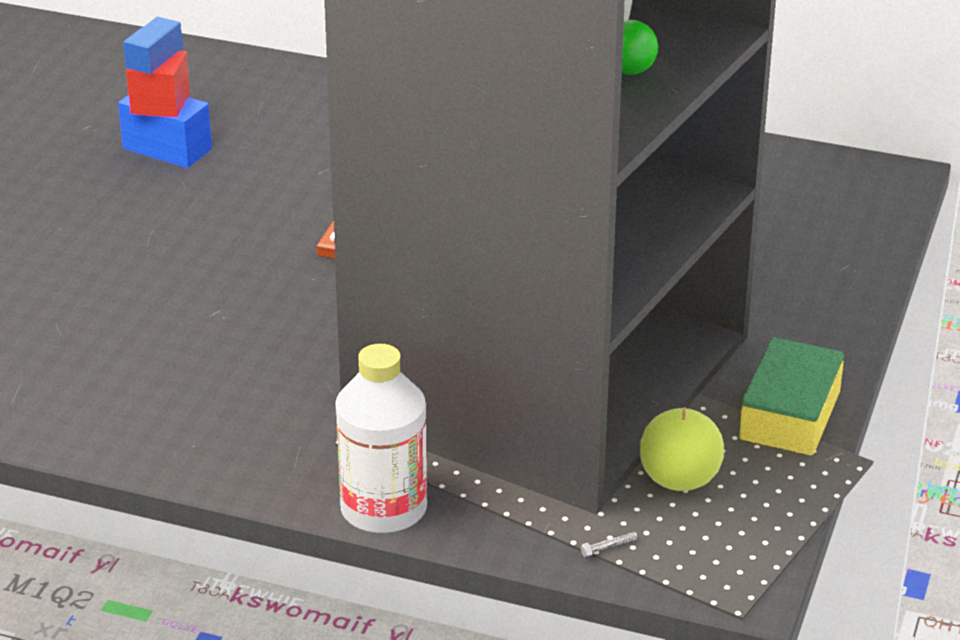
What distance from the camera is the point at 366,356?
1655 mm

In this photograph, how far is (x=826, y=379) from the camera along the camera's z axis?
179.7cm

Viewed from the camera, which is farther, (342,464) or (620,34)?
(342,464)

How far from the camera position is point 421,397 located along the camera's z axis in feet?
5.510

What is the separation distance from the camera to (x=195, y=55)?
7.629 feet

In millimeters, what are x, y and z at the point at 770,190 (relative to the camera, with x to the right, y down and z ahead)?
(272, -121, 2112)

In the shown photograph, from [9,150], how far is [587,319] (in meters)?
0.775

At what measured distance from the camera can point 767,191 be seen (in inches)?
83.08

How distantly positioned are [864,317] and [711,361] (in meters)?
0.162

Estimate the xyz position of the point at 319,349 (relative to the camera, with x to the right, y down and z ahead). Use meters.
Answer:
(-0.135, 0.025, 1.903)

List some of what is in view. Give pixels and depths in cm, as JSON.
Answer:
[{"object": "sponge", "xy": [791, 396], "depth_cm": 177.9}, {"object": "cube", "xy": [160, 88], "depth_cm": 210.5}]

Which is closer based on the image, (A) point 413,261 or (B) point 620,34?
(B) point 620,34

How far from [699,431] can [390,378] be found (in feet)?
0.803

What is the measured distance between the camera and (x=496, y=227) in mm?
1627

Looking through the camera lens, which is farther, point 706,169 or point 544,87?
point 706,169

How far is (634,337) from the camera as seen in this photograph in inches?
74.64

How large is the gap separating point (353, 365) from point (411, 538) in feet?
0.515

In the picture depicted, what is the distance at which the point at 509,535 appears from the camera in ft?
5.600
